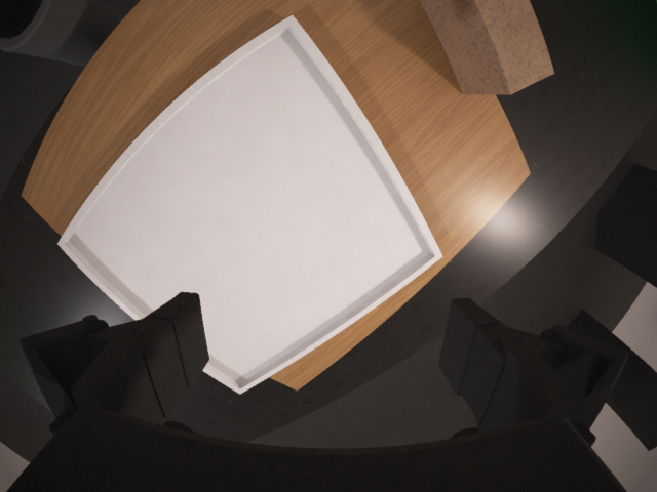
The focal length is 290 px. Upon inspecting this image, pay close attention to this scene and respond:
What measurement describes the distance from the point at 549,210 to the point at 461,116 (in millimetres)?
228

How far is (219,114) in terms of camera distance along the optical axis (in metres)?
0.202

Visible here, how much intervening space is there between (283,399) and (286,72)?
393 mm

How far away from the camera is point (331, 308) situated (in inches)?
12.01

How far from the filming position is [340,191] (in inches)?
9.97

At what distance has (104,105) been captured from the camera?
172mm

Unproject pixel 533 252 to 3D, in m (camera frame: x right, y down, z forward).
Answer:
(0.314, 0.010, 0.363)

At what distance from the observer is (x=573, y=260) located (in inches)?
59.36

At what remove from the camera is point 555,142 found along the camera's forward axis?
29.2 cm

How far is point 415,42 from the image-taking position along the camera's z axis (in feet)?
0.689

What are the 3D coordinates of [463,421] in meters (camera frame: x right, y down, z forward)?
(1.232, 1.607, 2.079)

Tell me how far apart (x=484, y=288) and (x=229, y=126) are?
14.60 inches

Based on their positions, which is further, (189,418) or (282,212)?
(189,418)

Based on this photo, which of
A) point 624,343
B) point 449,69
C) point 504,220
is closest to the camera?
point 449,69

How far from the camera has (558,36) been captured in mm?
225

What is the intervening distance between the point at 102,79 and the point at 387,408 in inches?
76.23

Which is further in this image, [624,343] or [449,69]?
[624,343]
